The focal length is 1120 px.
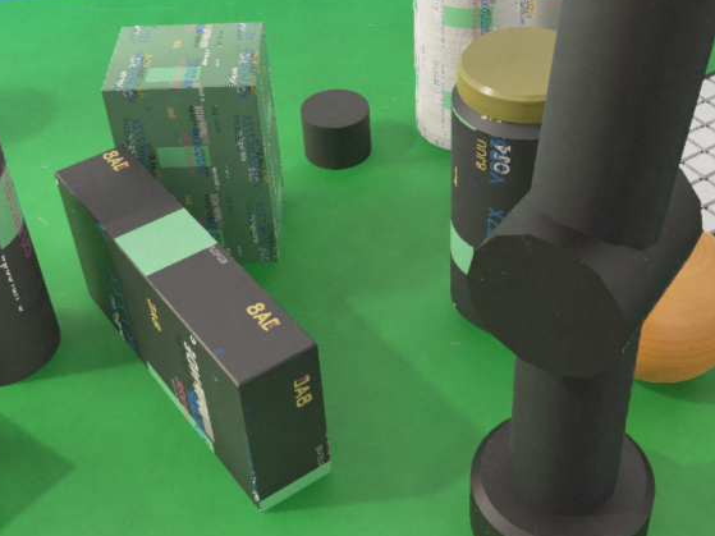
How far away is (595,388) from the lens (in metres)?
0.40

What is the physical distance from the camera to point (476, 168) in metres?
0.51

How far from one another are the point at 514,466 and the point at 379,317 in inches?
6.19

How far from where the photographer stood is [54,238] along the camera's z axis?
65.4 centimetres

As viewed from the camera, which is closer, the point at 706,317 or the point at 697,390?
the point at 706,317

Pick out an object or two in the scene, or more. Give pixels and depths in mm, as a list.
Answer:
- cylinder [337,129]: 670 mm
- box [200,325]: 473 mm

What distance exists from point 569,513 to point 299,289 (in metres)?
0.22

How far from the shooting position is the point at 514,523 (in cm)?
45.0

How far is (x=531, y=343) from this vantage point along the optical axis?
38.2 centimetres

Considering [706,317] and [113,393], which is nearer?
[706,317]

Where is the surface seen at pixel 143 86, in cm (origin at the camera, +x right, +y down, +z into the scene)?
(-10.5, -8.9, 55.4)

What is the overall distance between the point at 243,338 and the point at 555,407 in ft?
0.44

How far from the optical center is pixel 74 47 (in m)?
0.81

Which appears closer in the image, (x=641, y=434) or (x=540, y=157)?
(x=540, y=157)

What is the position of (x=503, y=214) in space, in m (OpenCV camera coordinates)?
(0.067, -0.025, 0.517)

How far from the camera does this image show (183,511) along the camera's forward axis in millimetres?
507

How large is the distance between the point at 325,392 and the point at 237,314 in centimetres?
9.5

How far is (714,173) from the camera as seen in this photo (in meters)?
0.64
